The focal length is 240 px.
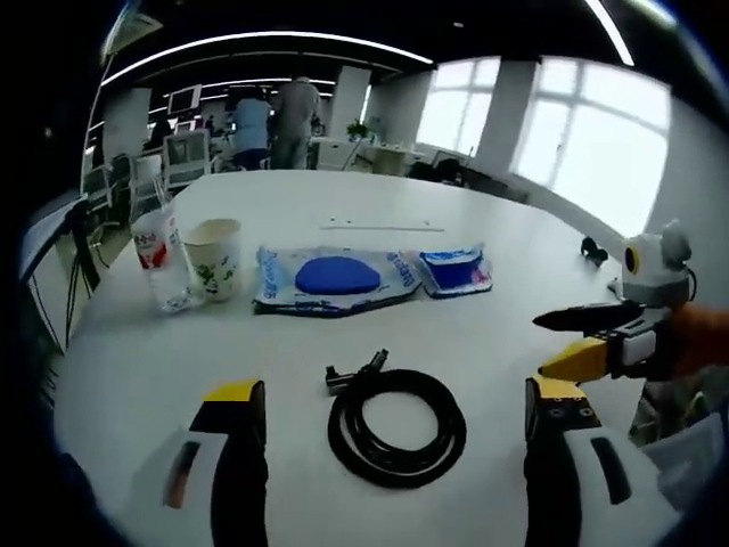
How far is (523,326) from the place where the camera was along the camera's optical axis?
321 mm

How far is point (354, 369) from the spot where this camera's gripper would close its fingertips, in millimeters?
101

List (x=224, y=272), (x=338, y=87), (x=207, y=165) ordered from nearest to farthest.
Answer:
(x=224, y=272), (x=207, y=165), (x=338, y=87)

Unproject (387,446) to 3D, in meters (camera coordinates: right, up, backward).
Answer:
(0.000, -0.123, -0.150)

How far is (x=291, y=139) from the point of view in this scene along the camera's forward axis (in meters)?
2.071

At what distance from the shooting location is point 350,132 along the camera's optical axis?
3.141 metres

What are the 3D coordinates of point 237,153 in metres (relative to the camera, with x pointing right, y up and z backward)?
(-1.525, 1.303, -1.849)

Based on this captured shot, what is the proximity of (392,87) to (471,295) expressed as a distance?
246.12 inches

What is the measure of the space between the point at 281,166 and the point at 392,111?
3817 millimetres

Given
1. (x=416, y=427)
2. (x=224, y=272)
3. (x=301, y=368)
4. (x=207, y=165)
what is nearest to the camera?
(x=416, y=427)

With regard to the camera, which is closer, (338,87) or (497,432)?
(497,432)

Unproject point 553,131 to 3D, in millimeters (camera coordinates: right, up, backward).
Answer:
(1830, 1656, -1809)

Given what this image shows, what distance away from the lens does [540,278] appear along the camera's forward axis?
1.577ft

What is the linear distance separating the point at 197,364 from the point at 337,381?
142mm

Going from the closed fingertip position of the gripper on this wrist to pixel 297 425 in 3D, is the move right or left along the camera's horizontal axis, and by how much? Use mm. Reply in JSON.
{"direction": "left", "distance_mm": 68}

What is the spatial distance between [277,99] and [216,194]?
2.081m

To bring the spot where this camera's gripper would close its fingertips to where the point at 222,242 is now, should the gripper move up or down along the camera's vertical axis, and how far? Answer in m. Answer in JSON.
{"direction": "up", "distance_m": 0.090}

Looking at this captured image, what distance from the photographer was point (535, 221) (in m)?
1.062

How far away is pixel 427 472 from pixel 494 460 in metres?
0.066

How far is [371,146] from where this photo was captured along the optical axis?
300.2 cm

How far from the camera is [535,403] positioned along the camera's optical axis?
2.99 inches

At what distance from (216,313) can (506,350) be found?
35.4 centimetres

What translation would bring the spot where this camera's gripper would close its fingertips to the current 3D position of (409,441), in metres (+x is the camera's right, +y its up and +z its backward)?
(0.020, -0.080, -0.041)

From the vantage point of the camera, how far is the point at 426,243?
48.4cm

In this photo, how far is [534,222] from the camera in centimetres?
101.5

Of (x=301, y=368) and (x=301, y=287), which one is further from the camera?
(x=301, y=287)

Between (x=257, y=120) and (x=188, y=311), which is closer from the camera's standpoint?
(x=188, y=311)
